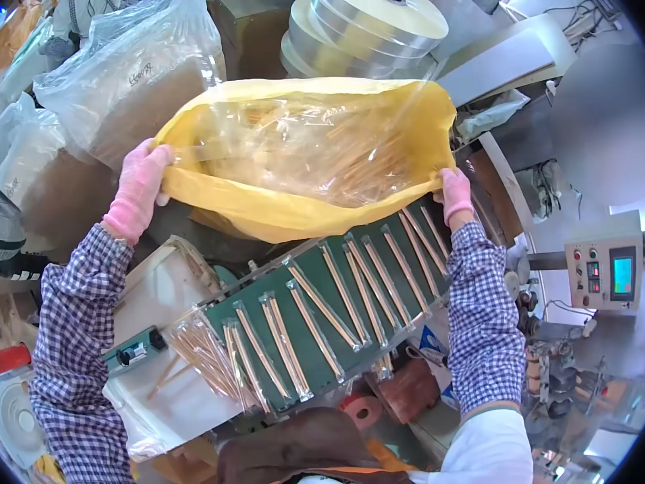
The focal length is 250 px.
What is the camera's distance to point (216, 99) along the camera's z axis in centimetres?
25.0

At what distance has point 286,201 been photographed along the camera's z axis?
0.284 meters

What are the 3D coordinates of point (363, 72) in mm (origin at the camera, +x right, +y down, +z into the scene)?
(139, -553, 670)

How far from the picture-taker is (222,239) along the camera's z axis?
1160 millimetres

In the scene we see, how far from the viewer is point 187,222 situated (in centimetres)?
107.1

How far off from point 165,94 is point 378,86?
0.537 meters

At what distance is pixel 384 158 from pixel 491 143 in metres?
0.368

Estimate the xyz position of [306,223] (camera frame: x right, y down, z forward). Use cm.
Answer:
(-2.0, -2.3, 31.0)

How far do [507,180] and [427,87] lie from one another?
0.361m

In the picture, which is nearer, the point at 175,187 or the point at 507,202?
the point at 175,187

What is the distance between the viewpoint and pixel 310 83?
13.01 inches

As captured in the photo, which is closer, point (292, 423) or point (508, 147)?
point (292, 423)

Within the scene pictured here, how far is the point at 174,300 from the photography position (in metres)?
0.617

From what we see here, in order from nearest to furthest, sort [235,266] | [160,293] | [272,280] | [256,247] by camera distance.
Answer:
[272,280]
[160,293]
[235,266]
[256,247]

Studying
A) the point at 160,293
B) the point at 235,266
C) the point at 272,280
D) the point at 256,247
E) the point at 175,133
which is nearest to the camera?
the point at 175,133

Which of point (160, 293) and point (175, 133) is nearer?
point (175, 133)

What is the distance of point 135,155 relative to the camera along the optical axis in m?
0.212

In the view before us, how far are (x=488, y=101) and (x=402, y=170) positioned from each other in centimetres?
157.1

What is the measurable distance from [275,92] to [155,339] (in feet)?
2.185

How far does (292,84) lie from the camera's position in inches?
12.48

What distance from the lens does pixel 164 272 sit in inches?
23.81

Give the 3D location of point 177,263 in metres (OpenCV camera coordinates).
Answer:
(-0.409, 0.062, 0.617)

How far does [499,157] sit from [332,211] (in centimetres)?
56.3
